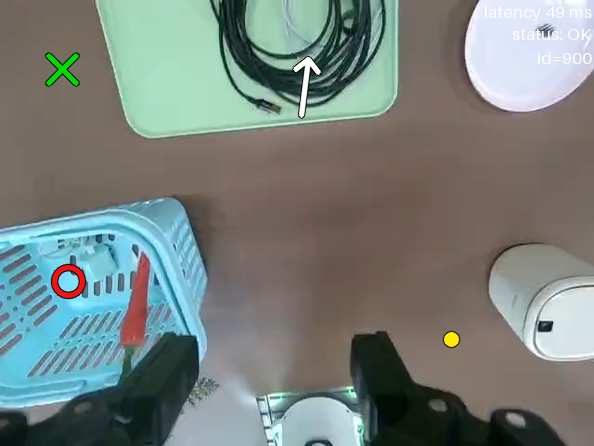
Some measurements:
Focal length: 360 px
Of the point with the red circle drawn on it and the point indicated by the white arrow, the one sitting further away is the point with the red circle drawn on it.
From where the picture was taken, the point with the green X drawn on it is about 484 mm away.
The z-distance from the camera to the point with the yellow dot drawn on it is 657 mm.
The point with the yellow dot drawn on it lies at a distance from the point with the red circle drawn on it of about 685 mm.
